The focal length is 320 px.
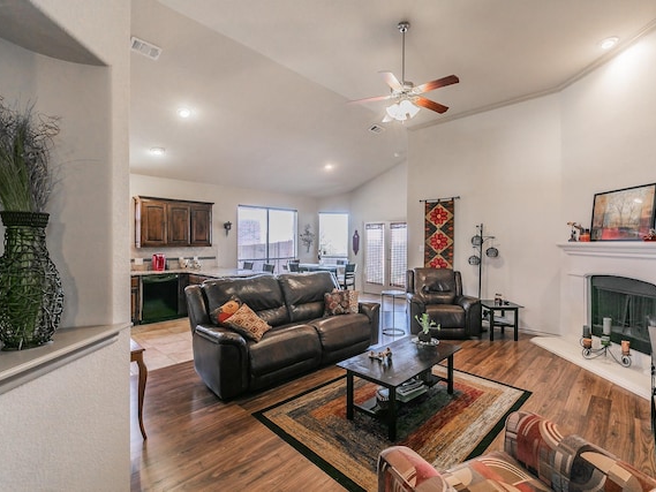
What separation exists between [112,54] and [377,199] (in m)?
7.59

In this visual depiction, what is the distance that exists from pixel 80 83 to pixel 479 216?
547cm

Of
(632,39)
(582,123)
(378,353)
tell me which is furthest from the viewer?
(582,123)

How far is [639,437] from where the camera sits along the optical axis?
7.27 feet

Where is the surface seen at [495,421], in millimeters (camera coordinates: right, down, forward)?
(1344, 1402, 2479)

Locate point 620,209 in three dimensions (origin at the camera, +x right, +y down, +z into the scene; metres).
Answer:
(3.47, -0.44, 3.58)

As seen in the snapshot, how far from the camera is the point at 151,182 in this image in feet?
21.5

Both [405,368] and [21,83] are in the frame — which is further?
[405,368]

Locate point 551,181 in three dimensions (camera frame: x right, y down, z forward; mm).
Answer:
(3395, -978, 4642)

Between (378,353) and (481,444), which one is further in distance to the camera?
(378,353)

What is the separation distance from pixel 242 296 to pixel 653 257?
4298 millimetres

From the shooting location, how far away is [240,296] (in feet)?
11.8

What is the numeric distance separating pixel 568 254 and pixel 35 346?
17.6ft

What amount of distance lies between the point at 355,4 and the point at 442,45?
1.19m

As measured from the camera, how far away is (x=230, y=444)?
2.29m

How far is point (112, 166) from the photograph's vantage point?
151 centimetres

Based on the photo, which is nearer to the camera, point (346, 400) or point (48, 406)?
point (48, 406)

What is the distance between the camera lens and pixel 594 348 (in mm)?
3726

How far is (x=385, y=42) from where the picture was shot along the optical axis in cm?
362

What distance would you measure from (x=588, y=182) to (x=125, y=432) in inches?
213

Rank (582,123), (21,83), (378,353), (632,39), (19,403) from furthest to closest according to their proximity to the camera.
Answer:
(582,123)
(632,39)
(378,353)
(21,83)
(19,403)

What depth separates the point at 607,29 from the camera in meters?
3.24

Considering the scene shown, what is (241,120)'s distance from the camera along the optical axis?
17.6ft
